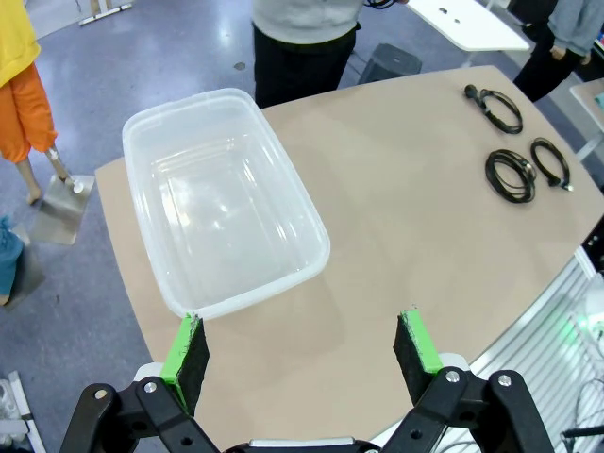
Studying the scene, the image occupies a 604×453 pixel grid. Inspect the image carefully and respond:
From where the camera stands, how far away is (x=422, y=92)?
2.505 feet

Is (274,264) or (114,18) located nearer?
(274,264)

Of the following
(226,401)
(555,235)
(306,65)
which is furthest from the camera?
(306,65)

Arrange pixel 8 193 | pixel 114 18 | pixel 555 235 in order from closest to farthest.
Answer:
pixel 555 235
pixel 8 193
pixel 114 18

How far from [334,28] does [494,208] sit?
533mm

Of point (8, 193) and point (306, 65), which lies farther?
point (8, 193)

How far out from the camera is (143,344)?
1.22 meters

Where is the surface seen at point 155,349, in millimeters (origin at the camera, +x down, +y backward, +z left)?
(162, -430, 204)

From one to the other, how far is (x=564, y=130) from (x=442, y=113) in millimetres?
2550

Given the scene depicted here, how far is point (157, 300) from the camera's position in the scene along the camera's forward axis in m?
0.46

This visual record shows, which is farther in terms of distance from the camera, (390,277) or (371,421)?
(390,277)

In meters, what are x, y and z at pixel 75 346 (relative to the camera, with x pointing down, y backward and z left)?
(0.472, -1.156, 0.937)

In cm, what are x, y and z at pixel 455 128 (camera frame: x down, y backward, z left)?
(-24.5, -72.4, -36.1)

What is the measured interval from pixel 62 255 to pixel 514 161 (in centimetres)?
174.3

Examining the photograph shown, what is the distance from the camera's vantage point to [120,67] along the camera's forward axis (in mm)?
1885

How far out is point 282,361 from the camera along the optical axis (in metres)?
0.45

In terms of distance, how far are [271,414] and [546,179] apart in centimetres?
82.9

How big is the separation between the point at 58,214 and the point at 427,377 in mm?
1788

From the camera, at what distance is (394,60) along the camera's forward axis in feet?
5.08

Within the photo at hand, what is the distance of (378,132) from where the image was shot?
2.204 feet

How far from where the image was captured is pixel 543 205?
0.67 m

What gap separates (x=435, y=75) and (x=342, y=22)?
31.3cm

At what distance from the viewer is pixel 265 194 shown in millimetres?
553
